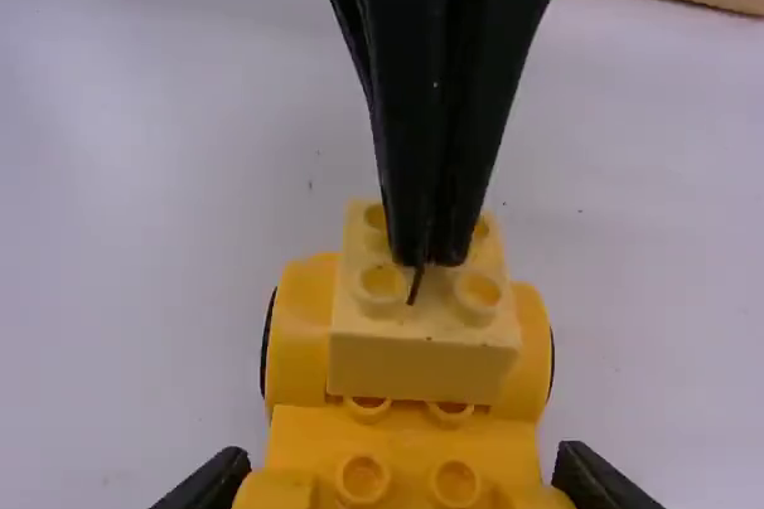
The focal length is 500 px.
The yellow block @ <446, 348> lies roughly 2.8 cm from the fingertips.
